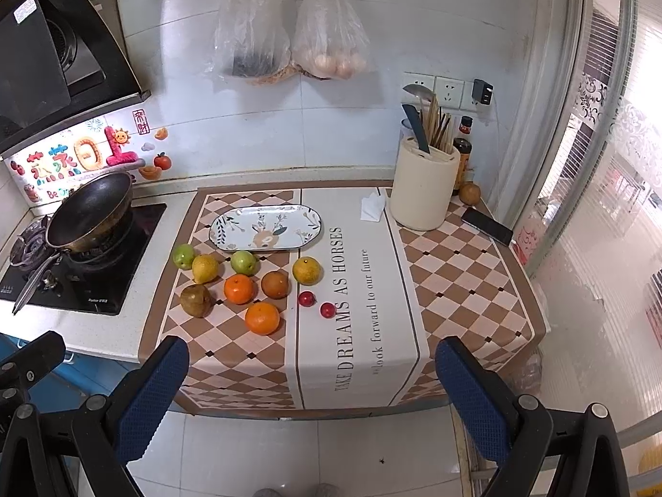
Question: If a gripper carried one of them right in front of its camera, which would leave more of the scene visible, the brown fruit near <194, 298> or the patterned oval plate near <253, 228>?
Answer: The brown fruit

Question: If paint floods the photo upward from the bottom, does the black wok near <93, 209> stay clear of it longer than the brown fruit near <194, 298>?
Answer: Yes

Question: With x counting up from the image's left edge, would assigning the black wok's x to the brown fruit near <194, 298> by mistake give an x that is too large or too small?
Answer: Too small

Question: If a card slides sideways across the lens and the black wok is still visible after the brown fruit near <194, 298> is hidden, which side did the card come from, left or right?
Answer: Right

